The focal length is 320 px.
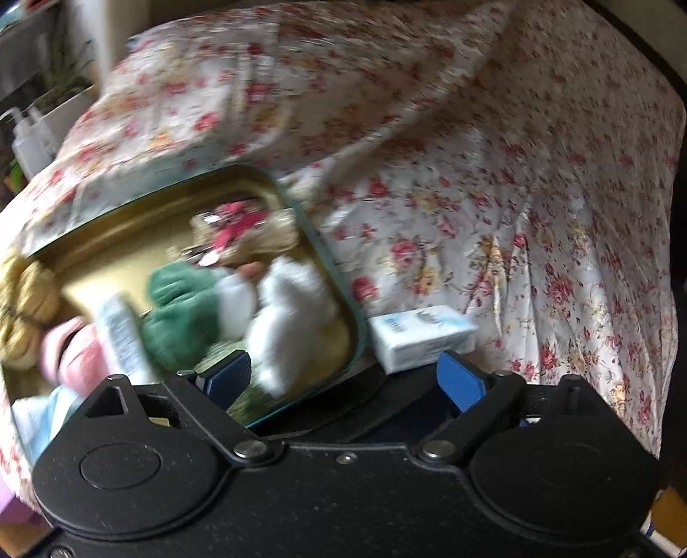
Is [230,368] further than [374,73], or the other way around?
[374,73]

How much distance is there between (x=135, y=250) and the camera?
244 millimetres

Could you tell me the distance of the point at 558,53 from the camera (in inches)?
20.59

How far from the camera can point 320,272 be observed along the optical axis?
0.870 feet

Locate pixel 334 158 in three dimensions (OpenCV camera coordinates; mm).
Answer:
(-13, -122, 306)

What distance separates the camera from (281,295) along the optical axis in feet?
0.653

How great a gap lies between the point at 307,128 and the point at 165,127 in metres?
0.155

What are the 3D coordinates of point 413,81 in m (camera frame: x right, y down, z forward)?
(0.091, -0.270, 0.370)

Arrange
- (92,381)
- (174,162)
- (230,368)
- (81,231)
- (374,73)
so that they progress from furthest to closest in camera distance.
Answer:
(374,73) > (174,162) > (81,231) > (92,381) > (230,368)

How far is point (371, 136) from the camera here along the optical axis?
1.072 ft

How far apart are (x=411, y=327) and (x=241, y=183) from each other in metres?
0.205

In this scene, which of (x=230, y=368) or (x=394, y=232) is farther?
(x=394, y=232)

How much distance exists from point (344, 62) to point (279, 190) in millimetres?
182

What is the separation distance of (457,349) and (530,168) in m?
0.364

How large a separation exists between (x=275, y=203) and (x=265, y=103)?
0.101 m

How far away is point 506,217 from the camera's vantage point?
35.6 centimetres

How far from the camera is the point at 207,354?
0.620 ft

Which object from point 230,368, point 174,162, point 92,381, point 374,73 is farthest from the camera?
point 374,73

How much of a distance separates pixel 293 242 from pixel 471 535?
0.807ft

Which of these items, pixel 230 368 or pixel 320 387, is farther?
pixel 320 387

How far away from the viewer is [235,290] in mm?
207

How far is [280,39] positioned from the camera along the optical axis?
290 mm

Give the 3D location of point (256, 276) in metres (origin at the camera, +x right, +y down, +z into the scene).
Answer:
(-0.066, -0.002, 0.227)
